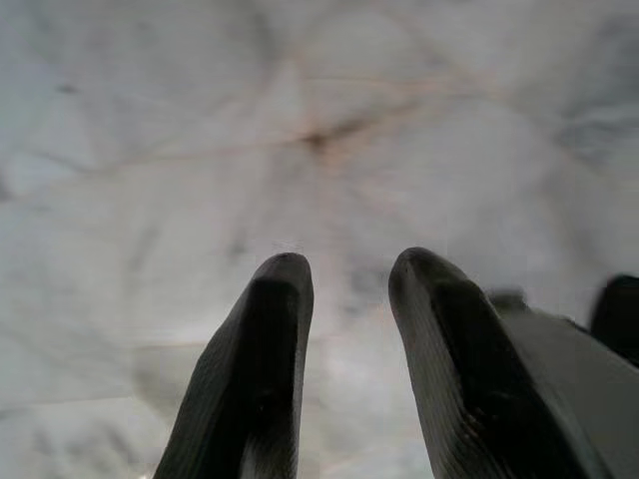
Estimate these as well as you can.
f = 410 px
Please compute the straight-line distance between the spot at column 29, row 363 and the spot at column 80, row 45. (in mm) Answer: about 623 millimetres
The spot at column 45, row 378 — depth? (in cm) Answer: about 79.3 centimetres
